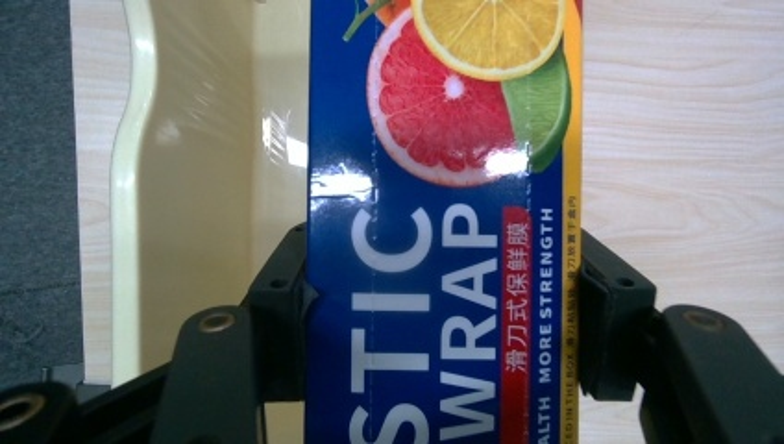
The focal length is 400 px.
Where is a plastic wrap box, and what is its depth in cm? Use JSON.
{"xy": [435, 278], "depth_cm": 7.8}
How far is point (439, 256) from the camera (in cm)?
7.8
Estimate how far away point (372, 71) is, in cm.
7.9
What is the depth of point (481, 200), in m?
0.079
